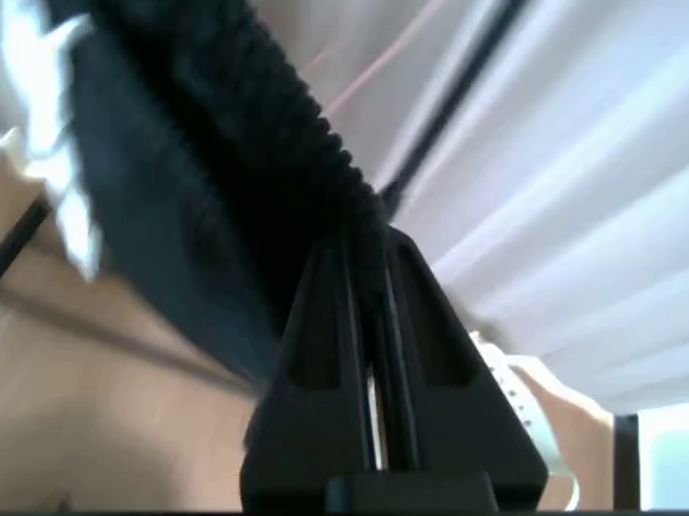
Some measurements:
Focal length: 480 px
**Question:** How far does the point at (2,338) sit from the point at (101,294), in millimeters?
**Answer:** 238 mm

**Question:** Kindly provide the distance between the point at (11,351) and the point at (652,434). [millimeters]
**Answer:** 1691 mm

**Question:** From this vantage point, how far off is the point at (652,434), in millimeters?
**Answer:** 1358 mm

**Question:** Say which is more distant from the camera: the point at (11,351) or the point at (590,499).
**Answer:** The point at (590,499)

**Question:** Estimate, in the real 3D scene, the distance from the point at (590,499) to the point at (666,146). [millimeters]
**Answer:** 1109 mm

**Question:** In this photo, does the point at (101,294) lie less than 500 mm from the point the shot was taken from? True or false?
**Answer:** False

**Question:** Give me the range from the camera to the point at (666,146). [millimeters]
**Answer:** 680 mm

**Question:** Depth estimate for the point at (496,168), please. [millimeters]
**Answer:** 819 mm

